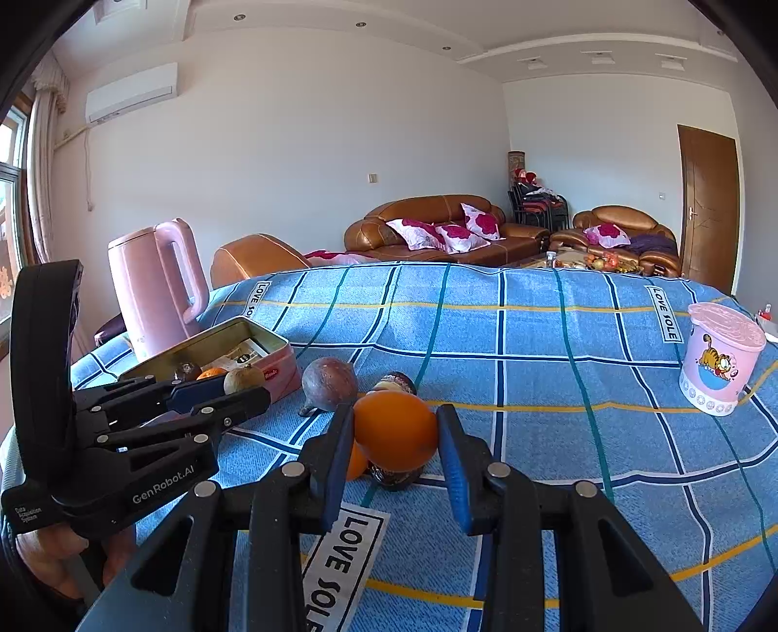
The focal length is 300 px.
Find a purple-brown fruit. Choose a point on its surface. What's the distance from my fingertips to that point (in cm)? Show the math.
Where the fingertips would meet: pixel (395, 417), depth ≈ 12.9 cm
Purple-brown fruit: pixel (328, 378), depth ≈ 23.2 cm
Ahead = object depth − fingertip depth = 23.2 − 12.9 = 10.3 cm
Right of the fingertips ≈ -5.2 cm
Down from the fingertips ≈ -0.2 cm
Total distance = √(ahead² + right² + down²) = √(10.3² + (-5.2)² + (-0.2)²) = 11.5 cm
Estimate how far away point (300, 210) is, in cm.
226.3
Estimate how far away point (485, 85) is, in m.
2.946
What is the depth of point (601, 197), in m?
2.838
